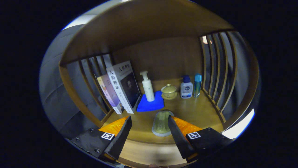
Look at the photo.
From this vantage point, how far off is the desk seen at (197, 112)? 267 millimetres
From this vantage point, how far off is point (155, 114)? 317 millimetres
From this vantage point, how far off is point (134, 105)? 363 millimetres
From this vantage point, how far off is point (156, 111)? 337 millimetres
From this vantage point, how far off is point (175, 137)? 84 millimetres
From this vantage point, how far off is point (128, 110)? 338 millimetres
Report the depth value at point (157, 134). 205 millimetres
